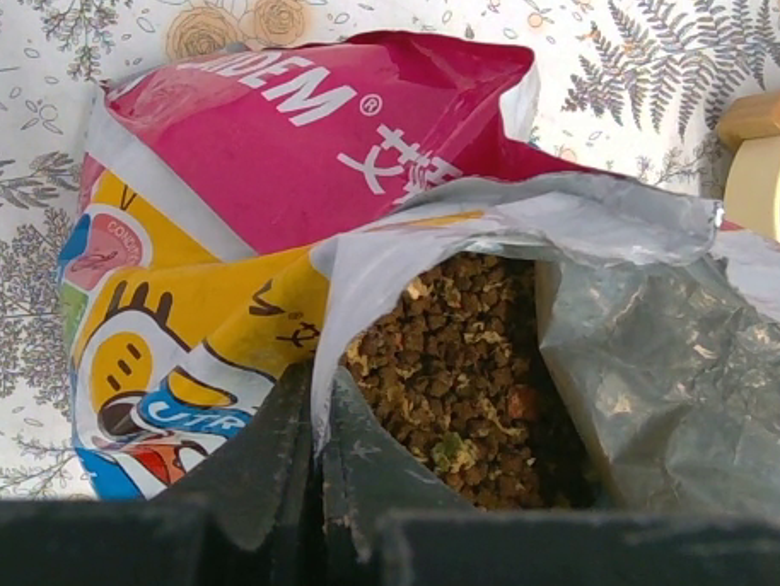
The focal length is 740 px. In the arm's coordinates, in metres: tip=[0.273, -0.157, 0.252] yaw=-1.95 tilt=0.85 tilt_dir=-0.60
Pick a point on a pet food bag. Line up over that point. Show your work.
Pet food bag: pixel (301, 169)
Spot straight below the gripper: (210, 299)
Gap right in the image ≈ 0.005 m
Gap up in the image ≈ 0.047 m
Image right, in the arm's axes = (cos(yaw), sin(yaw)) = (cos(-1.95), sin(-1.95)) = (-0.370, -0.929)
Image up, in the arm's axes = (-sin(yaw), cos(yaw)) = (0.929, -0.370)
Move = gap right × image right + gap up × image up = 0.005 × (-0.370, -0.929) + 0.047 × (0.929, -0.370) = (0.042, -0.022) m
New position = tip + move = (0.273, -0.157) + (0.042, -0.022) = (0.315, -0.179) m
Distance to move = √(0.042² + (-0.022)²) = 0.047 m
Lined up already (within 0.02 m)? 0.047 ≥ 0.02, so no
